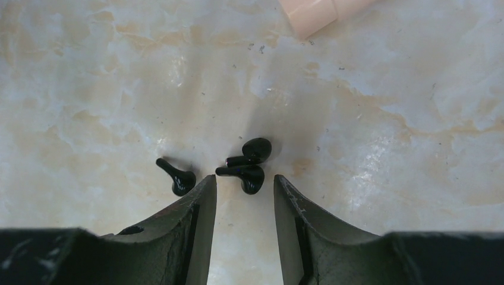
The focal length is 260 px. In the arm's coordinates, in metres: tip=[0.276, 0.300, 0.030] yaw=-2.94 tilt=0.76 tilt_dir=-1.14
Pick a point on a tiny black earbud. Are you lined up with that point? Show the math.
Tiny black earbud: at (184, 177)
Going straight down, the gripper lands at: (249, 175)
Error right in the picture ~ -0.041 m
Error up in the picture ~ -0.003 m
Picture right, in the arm's axes = (cos(yaw), sin(yaw)) = (cos(-2.94), sin(-2.94)) = (-0.980, -0.200)
Picture up, in the arm's axes = (-sin(yaw), cos(yaw)) = (0.200, -0.980)
Move = error right * picture right + error up * picture up = -0.041 * (-0.980, -0.200) + (-0.003) * (0.200, -0.980) = (0.040, 0.011) m
New position = tip + move = (0.276, 0.300) + (0.040, 0.011) = (0.316, 0.311) m
Length of the move = sqrt(0.040**2 + 0.011**2) = 0.041 m
Lined up (within 0.02 m)? 0.041 >= 0.02, so no
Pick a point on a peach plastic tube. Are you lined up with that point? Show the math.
Peach plastic tube: at (310, 13)
Going straight down, the gripper lands at: (249, 175)
Error right in the picture ~ 0.034 m
Error up in the picture ~ 0.085 m
Picture right, in the arm's axes = (cos(yaw), sin(yaw)) = (cos(-2.94), sin(-2.94)) = (-0.980, -0.200)
Picture up, in the arm's axes = (-sin(yaw), cos(yaw)) = (0.200, -0.980)
Move = error right * picture right + error up * picture up = 0.034 * (-0.980, -0.200) + 0.085 * (0.200, -0.980) = (-0.016, -0.090) m
New position = tip + move = (0.276, 0.300) + (-0.016, -0.090) = (0.260, 0.210) m
Length of the move = sqrt((-0.016)**2 + (-0.090)**2) = 0.091 m
Lined up (within 0.02 m)? 0.091 >= 0.02, so no
